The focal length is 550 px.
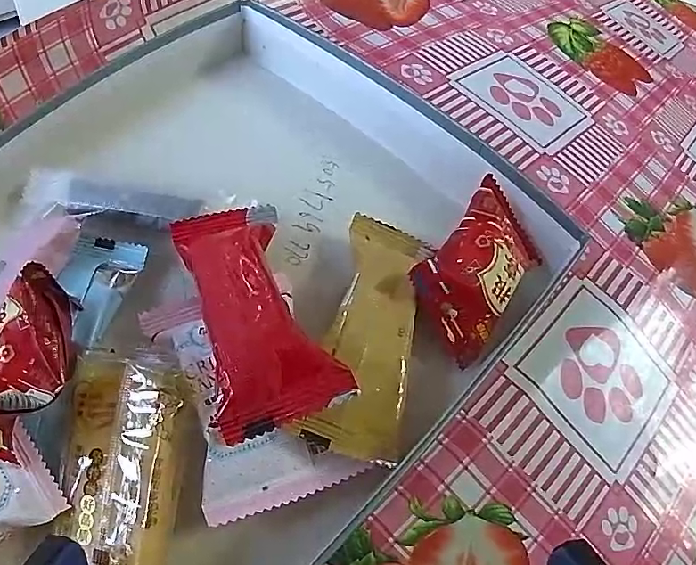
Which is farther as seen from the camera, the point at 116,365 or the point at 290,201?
the point at 290,201

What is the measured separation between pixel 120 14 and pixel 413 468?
0.250 meters

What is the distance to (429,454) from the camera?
188mm

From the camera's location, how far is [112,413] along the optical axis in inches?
5.95

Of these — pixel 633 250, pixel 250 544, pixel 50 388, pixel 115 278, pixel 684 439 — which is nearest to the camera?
pixel 50 388

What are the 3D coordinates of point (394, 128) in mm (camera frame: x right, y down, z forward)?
(22, -72, 248)

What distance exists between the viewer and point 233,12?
0.253 metres

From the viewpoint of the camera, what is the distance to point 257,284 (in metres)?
0.168

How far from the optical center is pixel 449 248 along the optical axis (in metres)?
0.206

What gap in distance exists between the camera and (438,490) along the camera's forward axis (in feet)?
0.598

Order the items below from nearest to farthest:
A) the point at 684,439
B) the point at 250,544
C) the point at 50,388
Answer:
the point at 50,388 < the point at 250,544 < the point at 684,439

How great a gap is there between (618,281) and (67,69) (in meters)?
0.285

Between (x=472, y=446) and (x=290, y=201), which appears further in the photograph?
(x=290, y=201)

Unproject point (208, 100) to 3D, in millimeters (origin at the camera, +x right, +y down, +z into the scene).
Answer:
(-66, -92, 257)

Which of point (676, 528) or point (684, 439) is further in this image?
point (684, 439)

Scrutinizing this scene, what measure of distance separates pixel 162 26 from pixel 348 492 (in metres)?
0.245

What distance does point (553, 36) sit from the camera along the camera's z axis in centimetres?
35.6

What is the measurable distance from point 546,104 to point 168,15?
218mm

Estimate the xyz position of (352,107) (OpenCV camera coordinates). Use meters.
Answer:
(0.003, -0.085, 0.256)

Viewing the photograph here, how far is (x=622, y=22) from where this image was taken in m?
0.405

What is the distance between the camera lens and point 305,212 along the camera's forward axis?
0.229 metres

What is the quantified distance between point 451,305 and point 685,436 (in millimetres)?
132

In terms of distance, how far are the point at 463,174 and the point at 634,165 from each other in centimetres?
13.6
